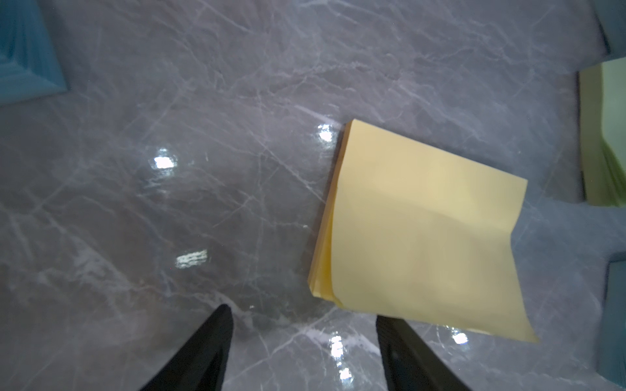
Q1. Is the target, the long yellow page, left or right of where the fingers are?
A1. right

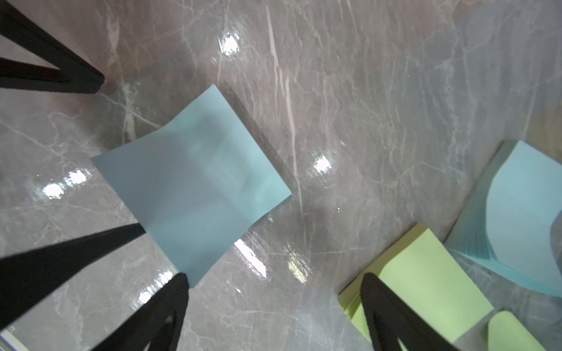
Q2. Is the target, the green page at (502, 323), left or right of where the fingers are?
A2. right

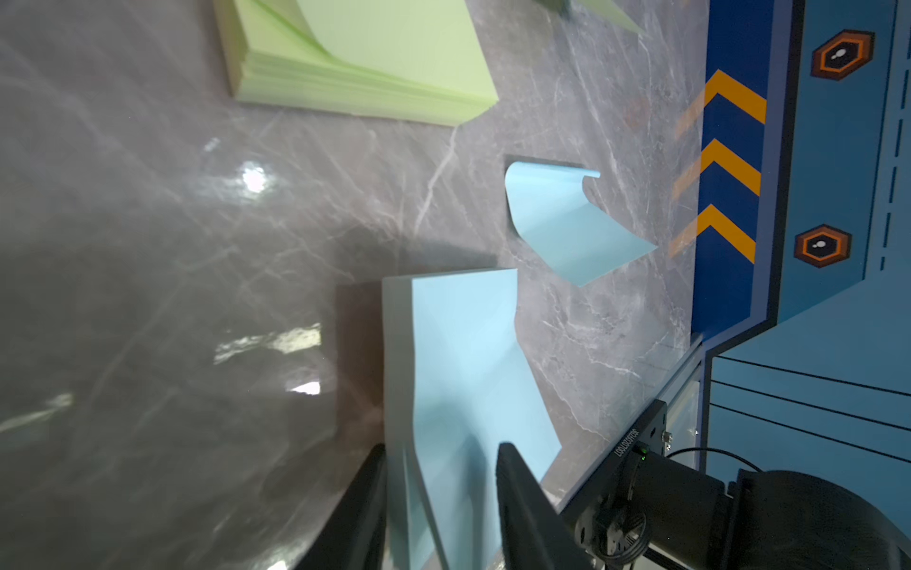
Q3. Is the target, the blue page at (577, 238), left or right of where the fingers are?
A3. right

